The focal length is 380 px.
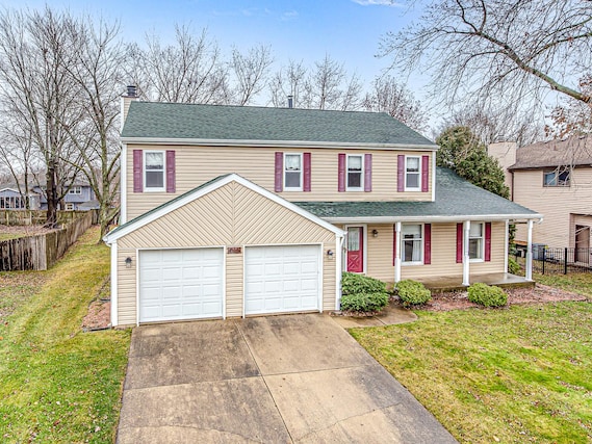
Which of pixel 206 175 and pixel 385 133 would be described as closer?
pixel 206 175

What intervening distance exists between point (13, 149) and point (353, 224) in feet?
109

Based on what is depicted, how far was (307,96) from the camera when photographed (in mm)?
33121

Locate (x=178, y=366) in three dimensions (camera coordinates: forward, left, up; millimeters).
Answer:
(7515, 2339, -2870)

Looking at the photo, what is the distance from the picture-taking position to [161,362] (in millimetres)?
7657

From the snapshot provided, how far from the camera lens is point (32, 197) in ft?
162

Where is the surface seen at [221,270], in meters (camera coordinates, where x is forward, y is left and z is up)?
(10.17, 2.01, -1.31)

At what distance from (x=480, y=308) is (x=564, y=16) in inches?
315

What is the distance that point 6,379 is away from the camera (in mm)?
6825

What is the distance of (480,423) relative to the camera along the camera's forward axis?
238 inches

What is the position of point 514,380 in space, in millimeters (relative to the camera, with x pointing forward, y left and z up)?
(7523, -4191, -3040)

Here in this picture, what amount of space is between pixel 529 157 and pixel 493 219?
12.0m

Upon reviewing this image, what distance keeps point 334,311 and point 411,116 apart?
25.1 meters

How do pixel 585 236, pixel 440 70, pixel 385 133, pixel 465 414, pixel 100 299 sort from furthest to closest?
pixel 585 236 > pixel 385 133 > pixel 100 299 > pixel 440 70 > pixel 465 414

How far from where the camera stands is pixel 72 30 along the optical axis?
76.8 ft

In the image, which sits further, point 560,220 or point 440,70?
point 560,220

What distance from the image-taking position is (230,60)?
106ft

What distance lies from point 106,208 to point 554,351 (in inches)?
957

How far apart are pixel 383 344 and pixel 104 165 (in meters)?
22.5

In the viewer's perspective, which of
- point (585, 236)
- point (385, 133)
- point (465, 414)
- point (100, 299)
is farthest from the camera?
point (585, 236)

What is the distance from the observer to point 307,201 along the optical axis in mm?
14283

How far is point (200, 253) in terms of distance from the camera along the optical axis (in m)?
10.0

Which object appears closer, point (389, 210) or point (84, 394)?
point (84, 394)
